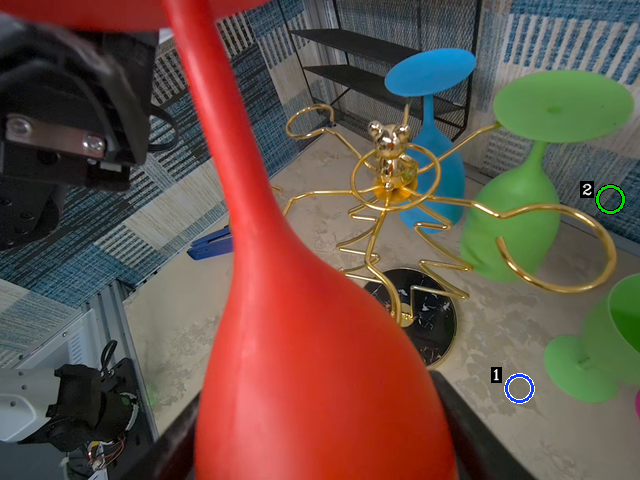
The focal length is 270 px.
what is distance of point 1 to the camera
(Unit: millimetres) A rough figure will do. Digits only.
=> 345
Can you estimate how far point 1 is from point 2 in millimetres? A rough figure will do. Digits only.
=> 314
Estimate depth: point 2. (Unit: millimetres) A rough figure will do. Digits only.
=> 407
